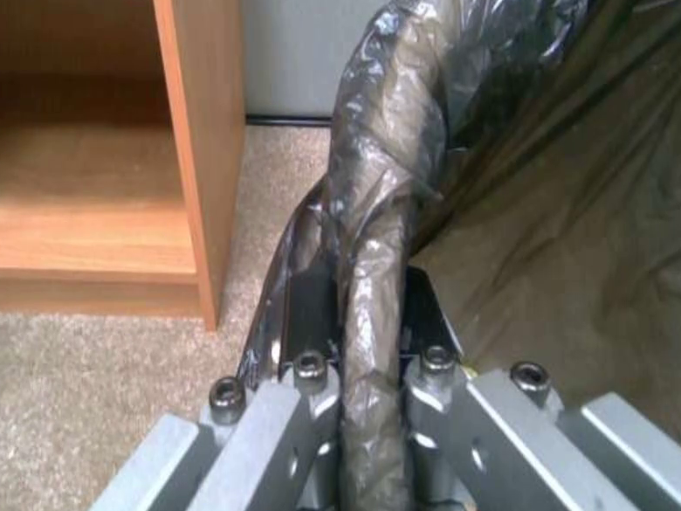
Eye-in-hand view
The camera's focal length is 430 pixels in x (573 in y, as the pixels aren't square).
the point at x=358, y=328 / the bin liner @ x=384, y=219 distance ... 23 mm.
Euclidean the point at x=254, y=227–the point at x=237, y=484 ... 517 mm.
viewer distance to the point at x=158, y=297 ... 471 mm.
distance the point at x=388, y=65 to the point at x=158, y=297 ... 417 mm.
